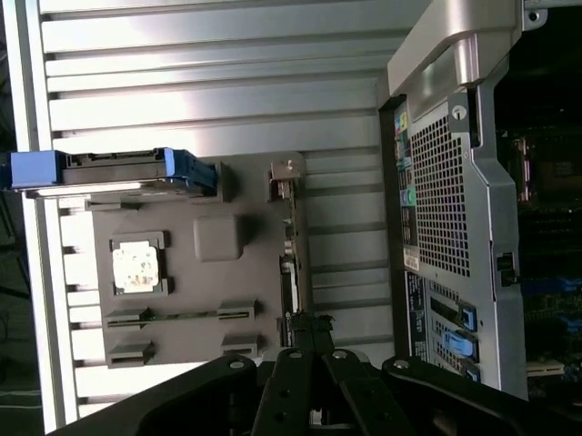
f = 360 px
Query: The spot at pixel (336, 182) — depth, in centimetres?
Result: 37.0 cm.
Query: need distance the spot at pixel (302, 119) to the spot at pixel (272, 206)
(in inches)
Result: 3.7 in.
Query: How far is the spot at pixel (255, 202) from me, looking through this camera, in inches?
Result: 14.4 in.
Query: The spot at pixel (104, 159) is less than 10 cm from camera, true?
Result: No.
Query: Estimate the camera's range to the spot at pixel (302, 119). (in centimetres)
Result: 36.8 cm.
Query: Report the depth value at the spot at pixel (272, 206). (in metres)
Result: 0.366 m.
